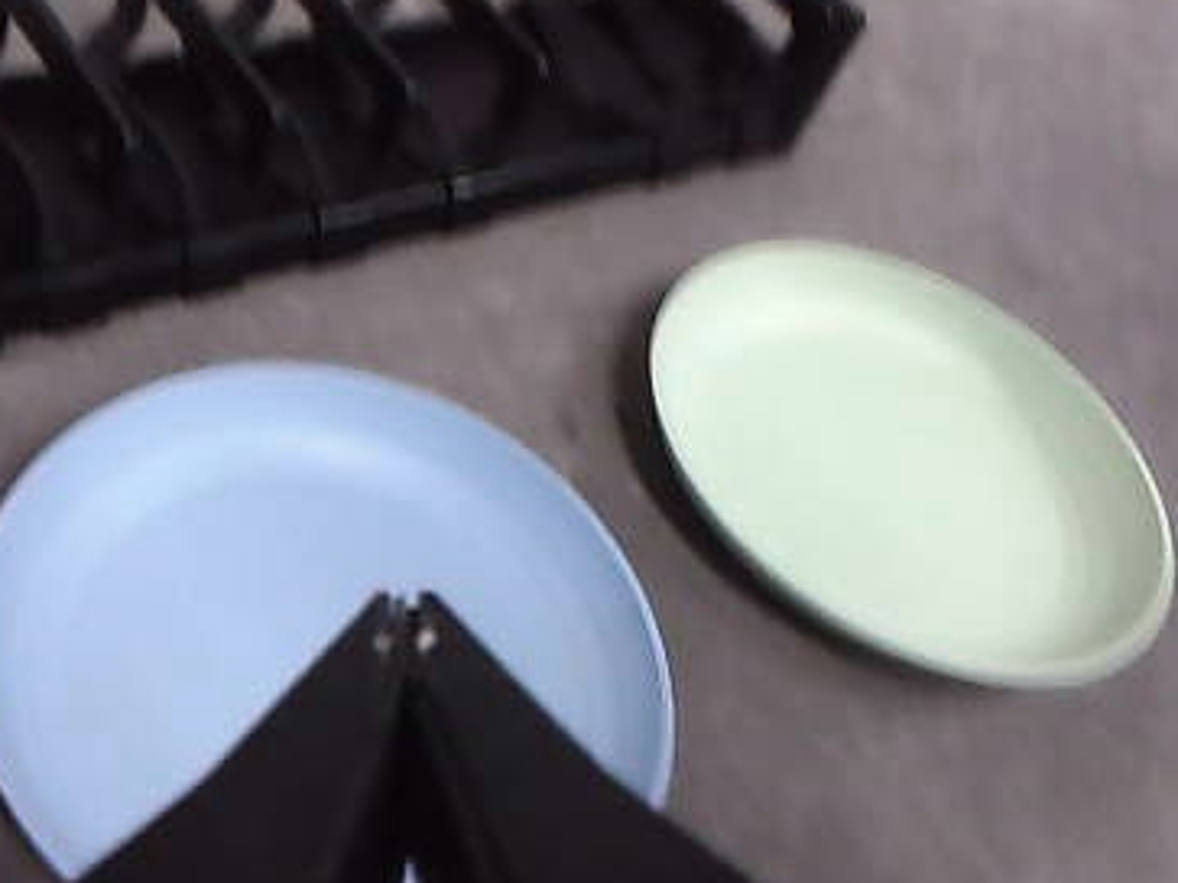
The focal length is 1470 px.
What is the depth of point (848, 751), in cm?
46.1
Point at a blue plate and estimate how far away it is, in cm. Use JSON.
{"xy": [287, 605], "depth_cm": 44.3}
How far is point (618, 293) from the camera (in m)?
0.584
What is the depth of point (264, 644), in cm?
43.1
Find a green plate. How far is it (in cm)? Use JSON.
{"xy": [907, 452], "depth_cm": 56.1}
